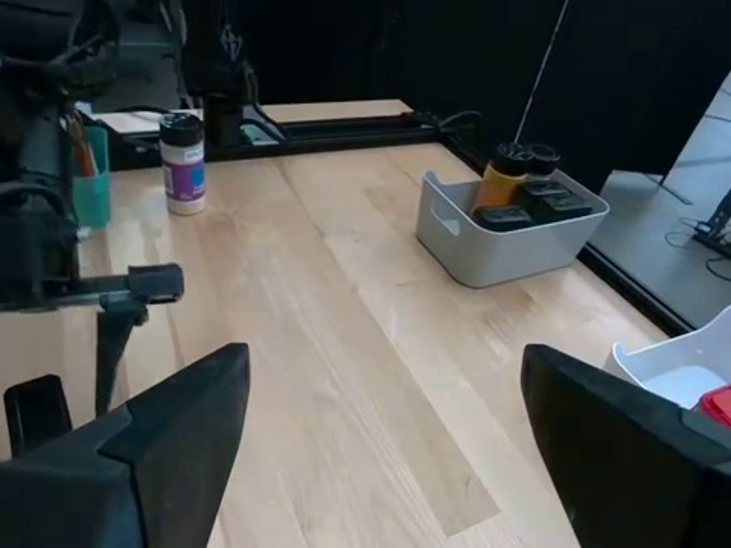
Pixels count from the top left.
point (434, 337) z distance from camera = 495 millimetres
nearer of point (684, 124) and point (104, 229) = point (104, 229)
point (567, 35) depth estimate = 1575 millimetres
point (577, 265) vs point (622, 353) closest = point (622, 353)
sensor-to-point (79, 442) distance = 60 millimetres
